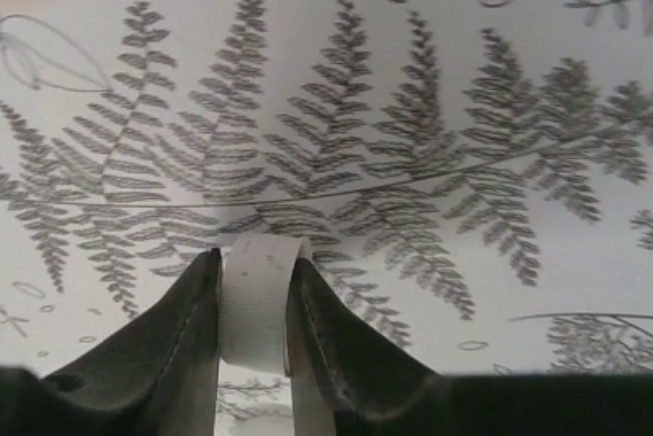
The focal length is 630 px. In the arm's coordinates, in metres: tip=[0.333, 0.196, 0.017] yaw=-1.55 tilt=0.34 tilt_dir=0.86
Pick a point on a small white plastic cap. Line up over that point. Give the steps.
Small white plastic cap: at (261, 282)
Where the gripper would land: (253, 267)
Gap right in the image ~ 0.005 m
Gap up in the image ~ 0.010 m (measured parallel to the ground, though from here the point appears below the landing spot)
Image right, in the arm's axes = (cos(yaw), sin(yaw)) = (cos(-1.55), sin(-1.55)) = (0.021, -1.000)
Image up, in the arm's axes = (-sin(yaw), cos(yaw)) = (1.000, 0.021)
Move = gap right * image right + gap up * image up = 0.005 * (0.021, -1.000) + 0.010 * (1.000, 0.021) = (0.010, -0.005) m
Target = tip + move = (0.333, 0.196) + (0.010, -0.005) = (0.343, 0.191) m
Distance to move = sqrt(0.010**2 + (-0.005)**2) = 0.011 m
Already lined up (within 0.02 m)? 0.011 < 0.02, so yes
